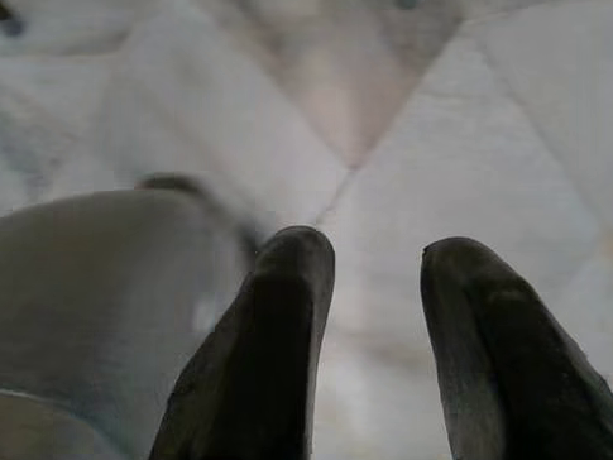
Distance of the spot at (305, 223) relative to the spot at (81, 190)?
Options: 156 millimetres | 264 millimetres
264 millimetres
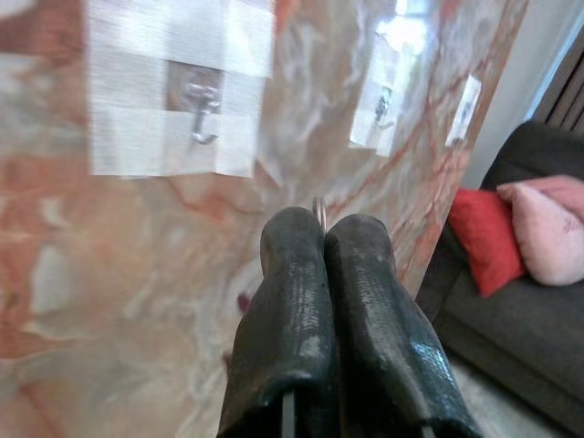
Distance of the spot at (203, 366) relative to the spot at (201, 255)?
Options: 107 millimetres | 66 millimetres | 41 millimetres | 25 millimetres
107 millimetres
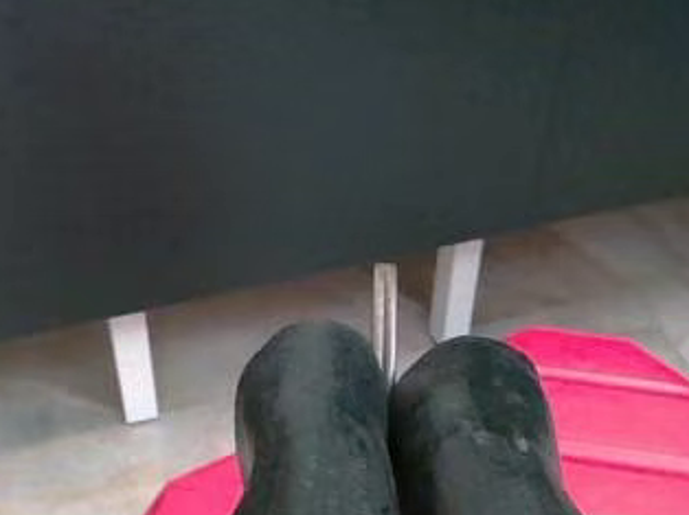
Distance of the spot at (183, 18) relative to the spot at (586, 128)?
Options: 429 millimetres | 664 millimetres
429 millimetres
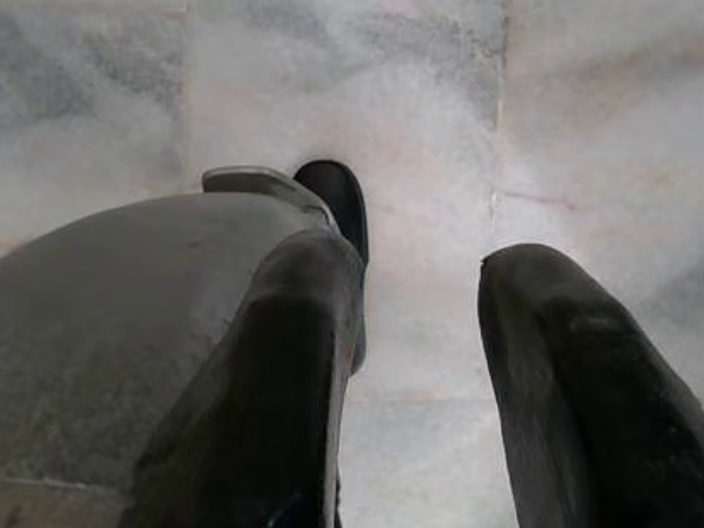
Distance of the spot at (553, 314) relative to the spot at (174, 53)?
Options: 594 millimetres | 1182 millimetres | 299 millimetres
594 millimetres
